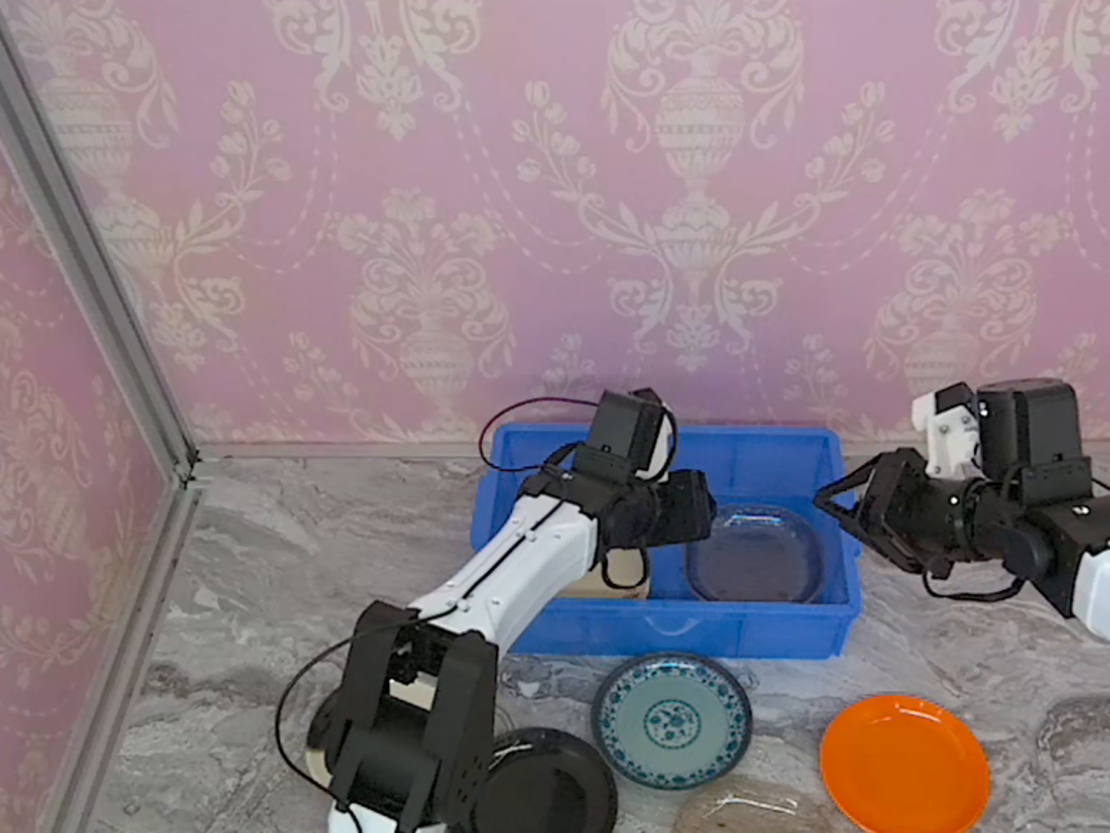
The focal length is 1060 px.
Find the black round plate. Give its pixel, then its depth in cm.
(518, 816), 94.6 cm
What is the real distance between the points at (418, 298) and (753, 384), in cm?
37.9
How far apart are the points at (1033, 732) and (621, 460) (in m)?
0.48
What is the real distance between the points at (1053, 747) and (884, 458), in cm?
36.6
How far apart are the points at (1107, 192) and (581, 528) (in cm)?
63.2
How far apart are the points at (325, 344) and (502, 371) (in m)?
0.20
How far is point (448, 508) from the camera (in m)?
1.19
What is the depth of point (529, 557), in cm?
75.3
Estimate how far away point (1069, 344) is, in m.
1.17
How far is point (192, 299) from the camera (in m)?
1.12
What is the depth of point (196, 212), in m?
1.04
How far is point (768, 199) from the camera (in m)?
1.02
